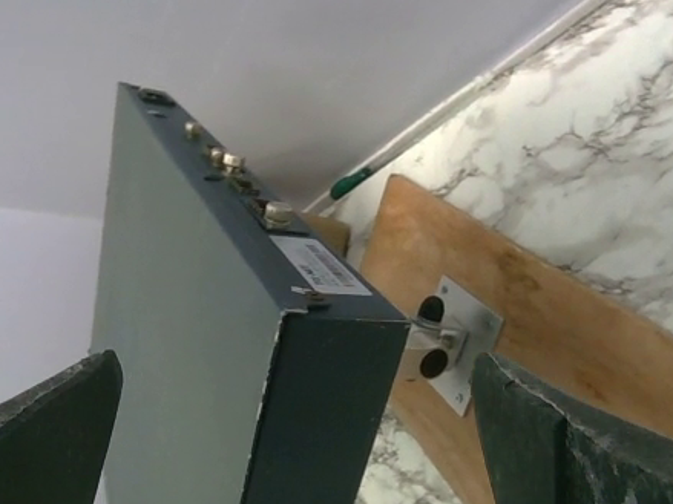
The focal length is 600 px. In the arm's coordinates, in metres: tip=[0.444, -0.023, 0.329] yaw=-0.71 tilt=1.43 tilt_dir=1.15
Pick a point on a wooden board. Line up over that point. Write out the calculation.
Wooden board: pixel (580, 340)
Spot straight below the gripper: right of the picture
Gap right in the picture ~ -0.162 m
Gap up in the picture ~ 0.086 m
Picture right, in the arm's axes = (cos(yaw), sin(yaw)) = (cos(-0.71), sin(-0.71)) = (0.758, -0.652)
Picture up, in the arm's axes = (-sin(yaw), cos(yaw)) = (0.652, 0.758)
Move = gap right * picture right + gap up * picture up = -0.162 * (0.758, -0.652) + 0.086 * (0.652, 0.758) = (-0.067, 0.171) m
Target = tip + move = (0.444, -0.023) + (-0.067, 0.171) = (0.377, 0.148) m
Distance to move = sqrt((-0.067)**2 + 0.171**2) = 0.184 m
Already lined up (within 0.02 m)? 0.184 >= 0.02, so no
